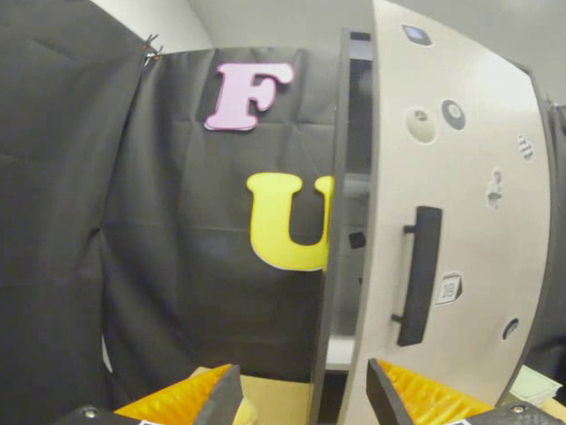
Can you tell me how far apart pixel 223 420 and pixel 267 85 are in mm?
1073

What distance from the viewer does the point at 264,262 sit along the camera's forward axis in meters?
0.858

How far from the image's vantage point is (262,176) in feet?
2.934

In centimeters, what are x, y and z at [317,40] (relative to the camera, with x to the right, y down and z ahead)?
(27.7, -180.6, 220.9)

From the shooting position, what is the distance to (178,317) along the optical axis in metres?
0.877

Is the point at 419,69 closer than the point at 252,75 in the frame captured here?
Yes

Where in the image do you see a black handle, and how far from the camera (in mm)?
(418, 275), 289 mm

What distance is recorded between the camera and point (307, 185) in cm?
88.4

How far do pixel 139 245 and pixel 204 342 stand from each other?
0.436m

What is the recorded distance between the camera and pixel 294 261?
841mm

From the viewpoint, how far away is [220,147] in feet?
3.048

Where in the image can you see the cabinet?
(331, 319)

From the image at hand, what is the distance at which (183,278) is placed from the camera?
0.883 m

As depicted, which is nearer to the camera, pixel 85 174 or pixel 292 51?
pixel 85 174

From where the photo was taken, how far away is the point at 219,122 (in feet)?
3.100

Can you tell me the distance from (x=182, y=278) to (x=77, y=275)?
1.215 feet

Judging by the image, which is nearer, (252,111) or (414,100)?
(414,100)

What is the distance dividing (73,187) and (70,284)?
34.6 cm

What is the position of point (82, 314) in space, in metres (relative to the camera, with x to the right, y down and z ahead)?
(-0.679, 0.370, 0.730)
